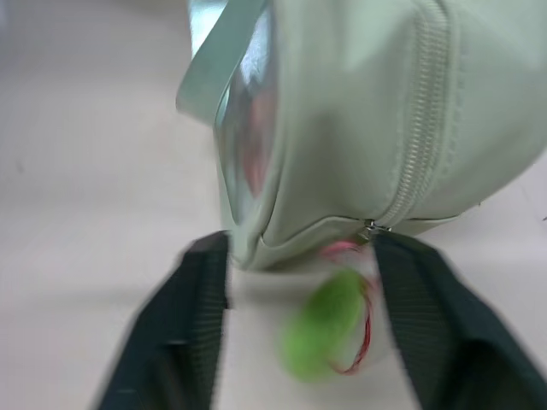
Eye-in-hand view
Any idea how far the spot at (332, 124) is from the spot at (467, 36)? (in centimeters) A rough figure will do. About 4 centimeters.
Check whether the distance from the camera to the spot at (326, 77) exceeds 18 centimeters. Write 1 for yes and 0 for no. 0
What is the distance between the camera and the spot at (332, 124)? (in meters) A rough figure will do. Approximately 0.08 meters.
